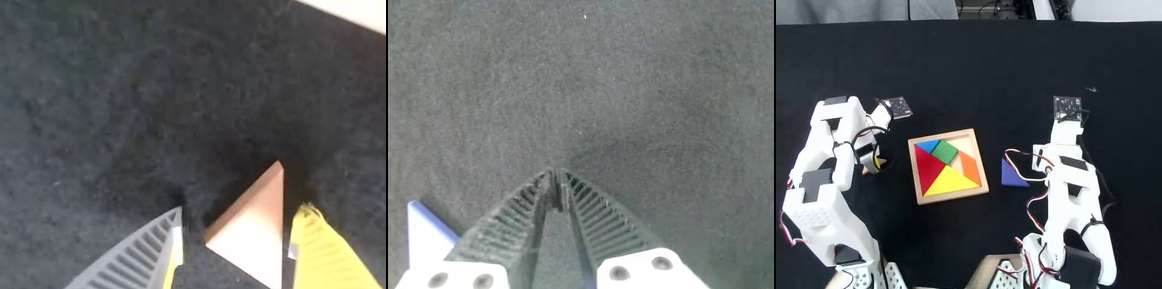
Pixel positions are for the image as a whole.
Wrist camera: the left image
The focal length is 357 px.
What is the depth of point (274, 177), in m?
0.11
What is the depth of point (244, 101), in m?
0.10
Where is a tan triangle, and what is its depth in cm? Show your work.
Location: (252, 231)
Endpoints: (209, 226), (283, 227)
Apparent span = √((283 - 209)² + (227 - 226)²) = 74 px
Actual span ≈ 2.4 cm
Distance = focal length · actual span / apparent span = 357 · 2.4 / 74 = 11.6 cm
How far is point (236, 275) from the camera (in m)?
0.13
